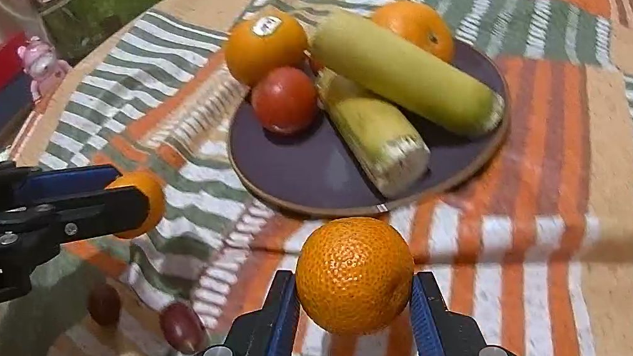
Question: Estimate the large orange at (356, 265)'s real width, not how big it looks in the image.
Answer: approx. 35 mm

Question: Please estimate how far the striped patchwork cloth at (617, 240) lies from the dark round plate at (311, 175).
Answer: approx. 174 mm

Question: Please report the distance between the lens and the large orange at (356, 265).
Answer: approx. 106 mm

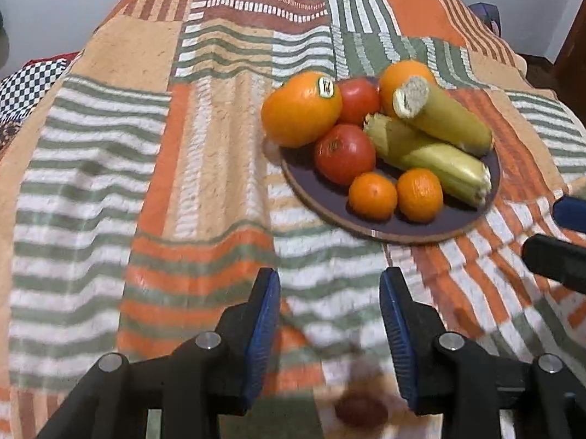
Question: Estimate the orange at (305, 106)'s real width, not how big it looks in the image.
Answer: approx. 61 mm

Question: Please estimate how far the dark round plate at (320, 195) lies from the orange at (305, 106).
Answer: approx. 65 mm

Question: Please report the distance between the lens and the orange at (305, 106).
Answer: approx. 229 mm

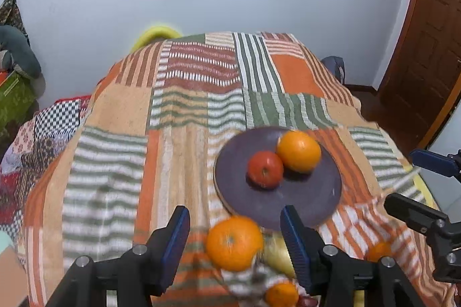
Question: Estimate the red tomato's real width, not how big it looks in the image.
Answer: approx. 48 mm

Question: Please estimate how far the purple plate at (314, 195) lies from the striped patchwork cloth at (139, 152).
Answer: approx. 286 mm

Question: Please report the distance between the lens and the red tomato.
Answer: approx. 269 mm

